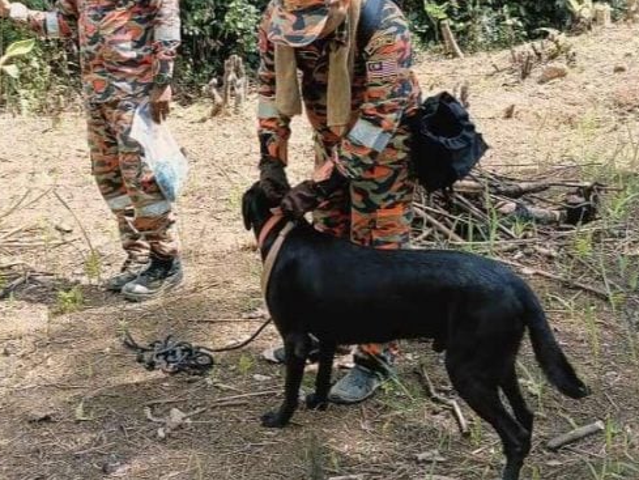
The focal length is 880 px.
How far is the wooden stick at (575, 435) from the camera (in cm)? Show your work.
Edge pixels: (545, 448), (604, 423)
Actual size ≈ 22.7 cm
Size in pixels = √((604 − 545)² + (448 − 423)²) = 64 px
Depth = focal length × actual size ÷ size in pixels = 880 × 22.7 ÷ 64 = 312.1 cm
